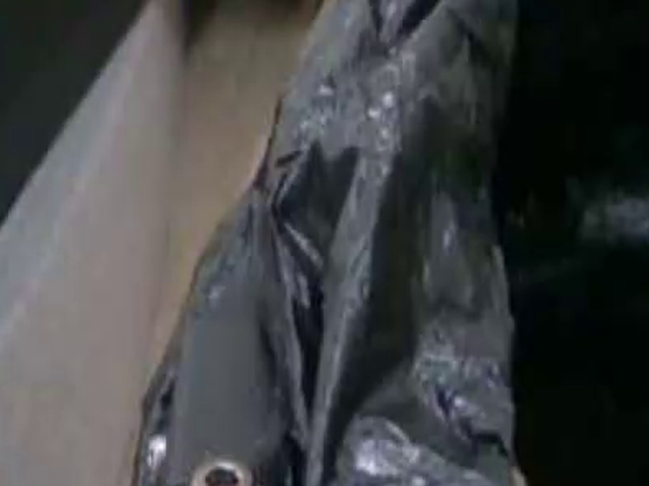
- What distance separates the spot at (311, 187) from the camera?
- 4.5 in
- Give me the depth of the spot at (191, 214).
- 33.8 in
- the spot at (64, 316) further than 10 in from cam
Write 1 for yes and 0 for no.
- 1
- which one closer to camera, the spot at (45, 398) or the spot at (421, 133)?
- The spot at (421, 133)
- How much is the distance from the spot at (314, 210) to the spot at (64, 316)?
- 16.6 in
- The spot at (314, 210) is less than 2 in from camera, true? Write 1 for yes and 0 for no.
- 0
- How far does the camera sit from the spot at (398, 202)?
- 4.3 in
